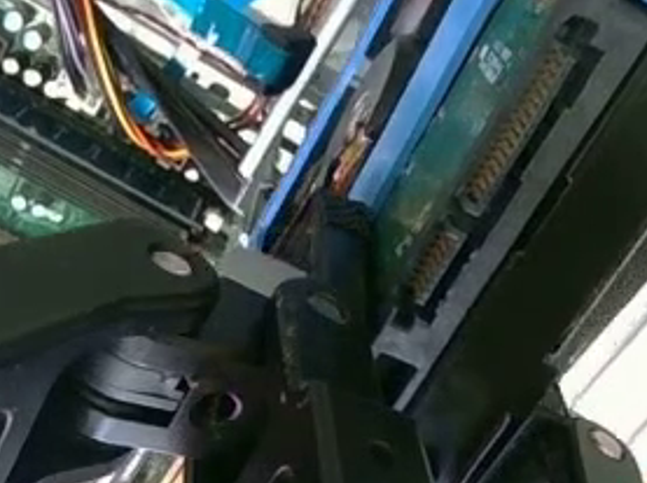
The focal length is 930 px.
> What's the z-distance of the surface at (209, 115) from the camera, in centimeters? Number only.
33.8
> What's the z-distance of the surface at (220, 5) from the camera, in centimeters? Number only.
20.6
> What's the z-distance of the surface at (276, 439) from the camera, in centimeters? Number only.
9.8
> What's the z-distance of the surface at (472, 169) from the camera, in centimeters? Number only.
12.3
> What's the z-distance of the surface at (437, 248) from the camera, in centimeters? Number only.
12.5
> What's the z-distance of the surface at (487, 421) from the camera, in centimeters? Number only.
13.0
